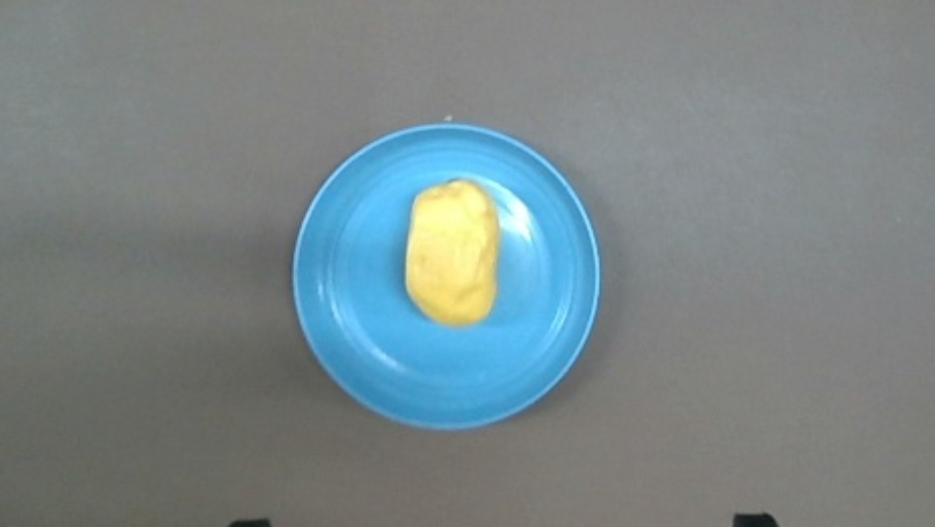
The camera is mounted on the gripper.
[request] Looking at the picture, what's the actual width of the light-blue plate?
[A] 0.096 m
[B] 0.196 m
[reply] [B] 0.196 m
[request] 0.043 m wide hole, the yellow potato pass or not
[A] No
[B] Yes
[reply] [A] No
[request] The yellow potato — how long is it?
[A] 0.089 m
[B] 0.370 m
[C] 0.182 m
[D] 0.044 m
[reply] [A] 0.089 m
